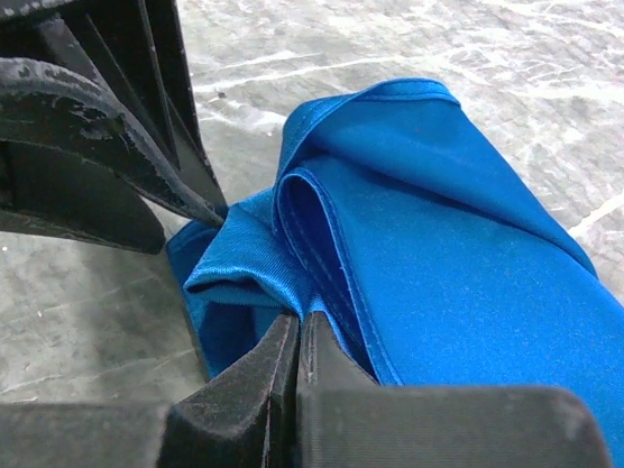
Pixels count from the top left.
What distance lies between the blue napkin located at <400, 237> and the tips of the gripper? Reply in plain English.
Close to 50 mm.

